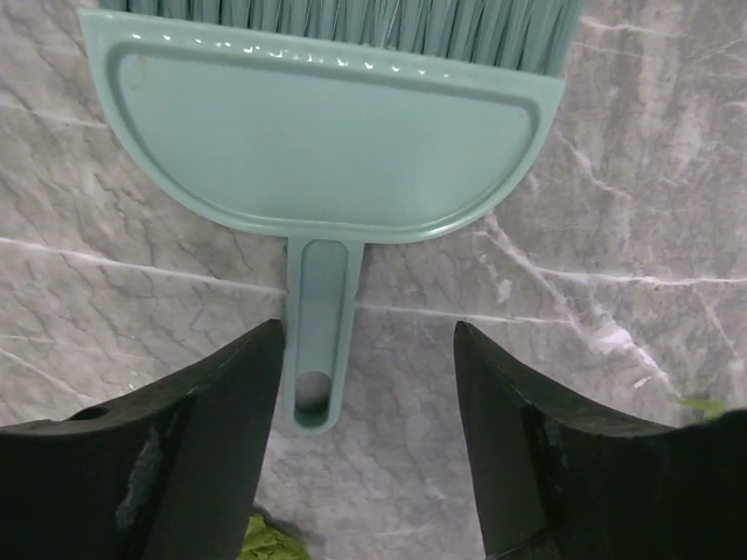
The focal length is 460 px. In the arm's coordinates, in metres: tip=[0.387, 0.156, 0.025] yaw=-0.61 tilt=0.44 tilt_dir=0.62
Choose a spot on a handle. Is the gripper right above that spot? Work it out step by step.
Handle: at (322, 267)
Where the gripper would land: (361, 315)
Error right in the picture ~ -0.012 m
Error up in the picture ~ 0.021 m
Picture right, in the arm's axes = (cos(yaw), sin(yaw)) = (cos(-0.61), sin(-0.61)) = (0.820, -0.573)
Picture up, in the arm's axes = (-sin(yaw), cos(yaw)) = (0.573, 0.820)
Move = error right * picture right + error up * picture up = -0.012 * (0.820, -0.573) + 0.021 * (0.573, 0.820) = (0.002, 0.024) m
Target = tip + move = (0.387, 0.156) + (0.002, 0.024) = (0.389, 0.180) m
Distance to move = sqrt(0.002**2 + 0.024**2) = 0.024 m
Lined up (within 0.02 m)? 0.024 >= 0.02, so no
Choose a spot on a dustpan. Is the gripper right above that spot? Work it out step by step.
Dustpan: at (322, 145)
Where the gripper would land: (361, 315)
Error right in the picture ~ -0.011 m
Error up in the picture ~ 0.059 m
Picture right, in the arm's axes = (cos(yaw), sin(yaw)) = (cos(-0.61), sin(-0.61)) = (0.820, -0.573)
Picture up, in the arm's axes = (-sin(yaw), cos(yaw)) = (0.573, 0.820)
Move = error right * picture right + error up * picture up = -0.011 * (0.820, -0.573) + 0.059 * (0.573, 0.820) = (0.025, 0.055) m
Target = tip + move = (0.387, 0.156) + (0.025, 0.055) = (0.412, 0.211) m
Distance to move = sqrt(0.025**2 + 0.055**2) = 0.060 m
Lined up (within 0.02 m)? 0.060 >= 0.02, so no
